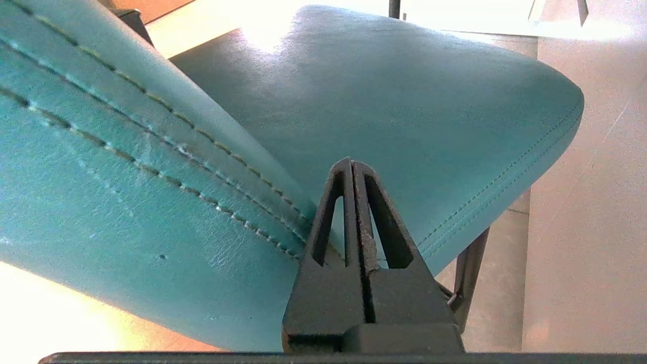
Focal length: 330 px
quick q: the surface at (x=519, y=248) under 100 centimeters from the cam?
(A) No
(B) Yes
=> (B) Yes
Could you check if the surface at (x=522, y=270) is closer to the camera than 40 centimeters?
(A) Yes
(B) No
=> (B) No
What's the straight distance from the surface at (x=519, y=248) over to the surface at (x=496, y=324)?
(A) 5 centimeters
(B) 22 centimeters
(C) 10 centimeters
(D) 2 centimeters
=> (B) 22 centimeters
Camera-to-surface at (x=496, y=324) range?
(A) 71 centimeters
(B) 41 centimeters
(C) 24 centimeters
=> (A) 71 centimeters
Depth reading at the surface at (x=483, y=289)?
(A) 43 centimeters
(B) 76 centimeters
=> (B) 76 centimeters
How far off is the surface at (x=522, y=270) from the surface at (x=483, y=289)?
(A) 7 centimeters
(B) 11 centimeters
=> (B) 11 centimeters
